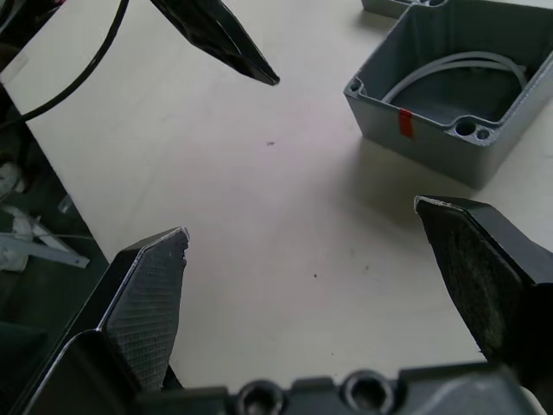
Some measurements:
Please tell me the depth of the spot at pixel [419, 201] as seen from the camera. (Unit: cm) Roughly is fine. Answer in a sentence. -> The spot at pixel [419, 201] sits 11cm from the camera.
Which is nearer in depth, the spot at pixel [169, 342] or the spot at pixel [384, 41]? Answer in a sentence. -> Between the spot at pixel [169, 342] and the spot at pixel [384, 41], the lens is nearest to the spot at pixel [169, 342].
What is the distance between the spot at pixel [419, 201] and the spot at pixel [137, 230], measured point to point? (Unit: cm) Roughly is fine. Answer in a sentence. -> A string stretched from the spot at pixel [419, 201] to the spot at pixel [137, 230] would measure 24cm.
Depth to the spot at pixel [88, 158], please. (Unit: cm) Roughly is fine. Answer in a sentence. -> Looking through the camera, the spot at pixel [88, 158] is about 35cm away.
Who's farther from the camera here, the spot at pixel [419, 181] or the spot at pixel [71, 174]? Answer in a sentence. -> For the spot at pixel [419, 181] versus the spot at pixel [71, 174], the deeper object is the spot at pixel [71, 174].
